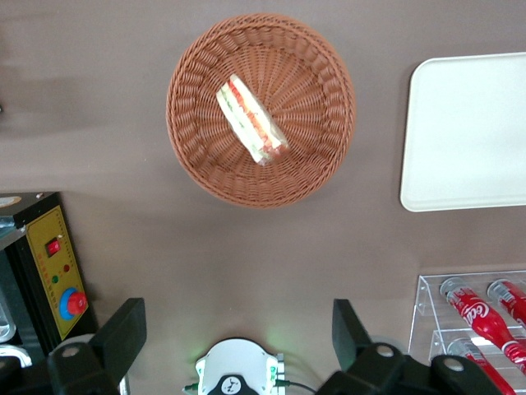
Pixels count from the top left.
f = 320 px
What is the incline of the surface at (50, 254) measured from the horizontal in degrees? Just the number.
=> 89
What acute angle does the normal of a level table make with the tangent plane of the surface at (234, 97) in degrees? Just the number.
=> 45
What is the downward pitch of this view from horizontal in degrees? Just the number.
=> 70
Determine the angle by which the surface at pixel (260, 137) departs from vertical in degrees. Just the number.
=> 53
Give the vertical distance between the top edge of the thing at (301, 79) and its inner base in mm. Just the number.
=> 48
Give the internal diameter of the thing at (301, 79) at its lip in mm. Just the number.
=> 274
